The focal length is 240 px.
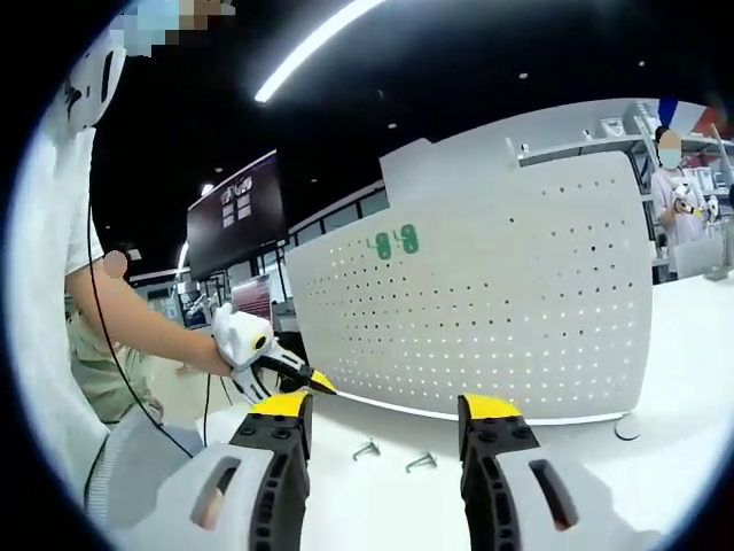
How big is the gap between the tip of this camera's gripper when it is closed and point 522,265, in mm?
233

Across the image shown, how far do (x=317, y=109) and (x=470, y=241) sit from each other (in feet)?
8.390

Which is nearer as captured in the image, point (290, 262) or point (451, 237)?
point (451, 237)

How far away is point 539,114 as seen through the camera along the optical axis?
72.25 inches

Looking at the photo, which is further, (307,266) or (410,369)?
(307,266)

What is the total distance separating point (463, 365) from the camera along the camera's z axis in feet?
1.120

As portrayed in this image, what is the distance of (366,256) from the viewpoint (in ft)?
1.383

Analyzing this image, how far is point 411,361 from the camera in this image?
0.401 metres

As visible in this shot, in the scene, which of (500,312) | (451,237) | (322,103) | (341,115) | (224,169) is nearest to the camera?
(500,312)

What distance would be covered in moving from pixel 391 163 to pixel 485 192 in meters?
3.084

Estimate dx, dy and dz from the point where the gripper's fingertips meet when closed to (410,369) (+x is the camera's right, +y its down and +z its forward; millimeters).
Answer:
(40, 96, 278)

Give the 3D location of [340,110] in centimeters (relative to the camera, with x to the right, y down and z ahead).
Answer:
(-43.4, -183.9, 209.5)

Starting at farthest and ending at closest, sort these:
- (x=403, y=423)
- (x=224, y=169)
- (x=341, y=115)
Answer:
1. (x=224, y=169)
2. (x=341, y=115)
3. (x=403, y=423)

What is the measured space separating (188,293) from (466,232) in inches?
211.93

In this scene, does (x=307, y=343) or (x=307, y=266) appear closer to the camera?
(x=307, y=266)

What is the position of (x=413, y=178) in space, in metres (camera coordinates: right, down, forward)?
(0.413, -1.316, 2.846)

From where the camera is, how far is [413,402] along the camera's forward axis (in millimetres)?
413

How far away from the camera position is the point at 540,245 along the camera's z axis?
0.251 meters

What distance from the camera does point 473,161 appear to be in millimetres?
2492

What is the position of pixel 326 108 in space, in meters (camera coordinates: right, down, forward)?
(-0.569, -1.824, 2.015)

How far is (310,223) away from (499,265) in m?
4.954

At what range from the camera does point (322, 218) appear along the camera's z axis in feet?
15.176

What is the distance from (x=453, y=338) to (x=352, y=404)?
11.57 inches

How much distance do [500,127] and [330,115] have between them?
6.433 ft

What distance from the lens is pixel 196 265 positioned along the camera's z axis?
0.845m

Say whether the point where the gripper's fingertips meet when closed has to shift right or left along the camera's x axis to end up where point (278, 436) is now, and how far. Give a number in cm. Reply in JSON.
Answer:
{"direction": "left", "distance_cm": 4.4}

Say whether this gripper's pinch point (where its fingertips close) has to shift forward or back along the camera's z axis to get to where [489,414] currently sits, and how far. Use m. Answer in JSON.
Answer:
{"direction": "back", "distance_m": 0.051}
